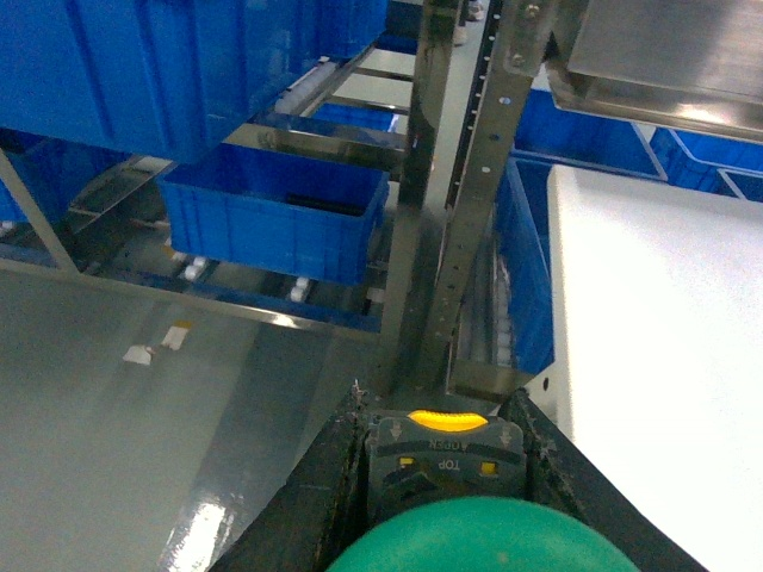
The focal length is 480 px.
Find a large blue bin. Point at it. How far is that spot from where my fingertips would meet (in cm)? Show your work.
Where the fingertips would meet: at (432, 404), depth ≈ 10.1 cm
Large blue bin: at (292, 215), depth ≈ 89.8 cm
Ahead = object depth - fingertip depth = 89.8 - 10.1 = 79.7 cm
Right of the fingertips ≈ -19.2 cm
Down from the fingertips ≈ -17.7 cm
Distance = √(ahead² + right² + down²) = √(79.7² + (-19.2)² + (-17.7)²) = 83.9 cm
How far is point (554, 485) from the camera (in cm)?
7.2
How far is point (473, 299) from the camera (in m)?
0.882
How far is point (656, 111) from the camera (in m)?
0.422
